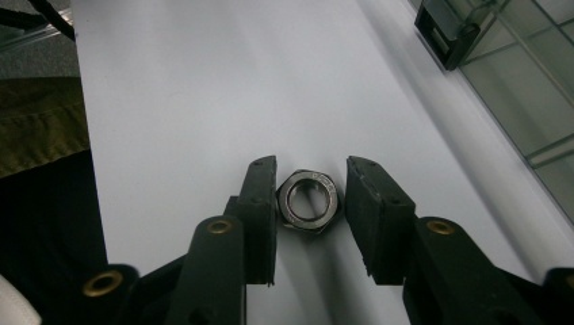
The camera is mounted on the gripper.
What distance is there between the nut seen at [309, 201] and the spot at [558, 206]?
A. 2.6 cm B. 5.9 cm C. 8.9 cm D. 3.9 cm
C.
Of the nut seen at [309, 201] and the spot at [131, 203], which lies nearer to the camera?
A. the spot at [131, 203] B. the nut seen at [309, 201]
B.
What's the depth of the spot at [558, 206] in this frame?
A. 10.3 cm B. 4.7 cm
A.
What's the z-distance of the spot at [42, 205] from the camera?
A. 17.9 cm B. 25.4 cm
A.
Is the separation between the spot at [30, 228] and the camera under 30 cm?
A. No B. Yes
B.
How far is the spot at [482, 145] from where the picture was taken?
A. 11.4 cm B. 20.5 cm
A.
